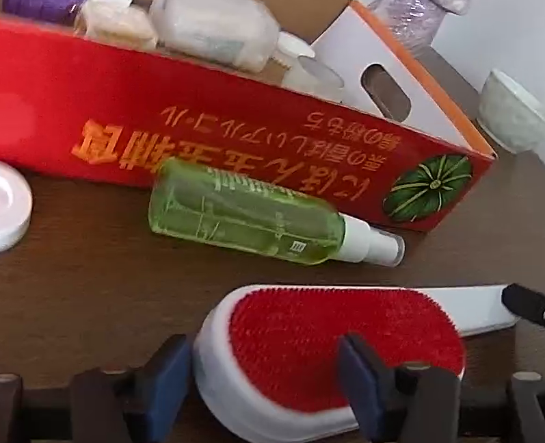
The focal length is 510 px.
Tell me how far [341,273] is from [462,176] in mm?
104

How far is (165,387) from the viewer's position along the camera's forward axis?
0.354 ft

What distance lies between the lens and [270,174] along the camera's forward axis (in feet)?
0.806

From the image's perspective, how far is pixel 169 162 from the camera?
0.207 m

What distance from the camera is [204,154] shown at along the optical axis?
222 millimetres

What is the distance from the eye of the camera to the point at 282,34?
1.389 ft

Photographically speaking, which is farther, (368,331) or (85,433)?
(368,331)

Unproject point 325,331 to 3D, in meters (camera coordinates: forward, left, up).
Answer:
(0.160, -0.017, -0.035)

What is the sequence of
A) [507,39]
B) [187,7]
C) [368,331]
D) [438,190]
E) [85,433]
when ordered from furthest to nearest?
[507,39]
[187,7]
[438,190]
[368,331]
[85,433]

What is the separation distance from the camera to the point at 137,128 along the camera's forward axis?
20.0cm

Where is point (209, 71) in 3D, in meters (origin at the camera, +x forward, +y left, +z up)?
(0.190, 0.024, 0.057)

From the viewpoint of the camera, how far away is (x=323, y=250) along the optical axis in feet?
0.772

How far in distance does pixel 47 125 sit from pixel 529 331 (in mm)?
317

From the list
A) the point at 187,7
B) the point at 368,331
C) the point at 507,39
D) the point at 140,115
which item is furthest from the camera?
the point at 507,39

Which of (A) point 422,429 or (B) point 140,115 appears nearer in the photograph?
(A) point 422,429

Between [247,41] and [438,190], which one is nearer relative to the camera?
[438,190]

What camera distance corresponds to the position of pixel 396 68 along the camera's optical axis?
379mm

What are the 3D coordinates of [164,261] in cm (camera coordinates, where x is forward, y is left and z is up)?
(20.8, 4.5, -1.6)

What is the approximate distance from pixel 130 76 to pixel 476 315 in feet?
0.671

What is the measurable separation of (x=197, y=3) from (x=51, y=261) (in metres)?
0.227

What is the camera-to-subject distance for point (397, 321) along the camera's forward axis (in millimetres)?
177

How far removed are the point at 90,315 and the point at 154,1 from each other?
0.257 metres

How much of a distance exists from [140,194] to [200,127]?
44 mm
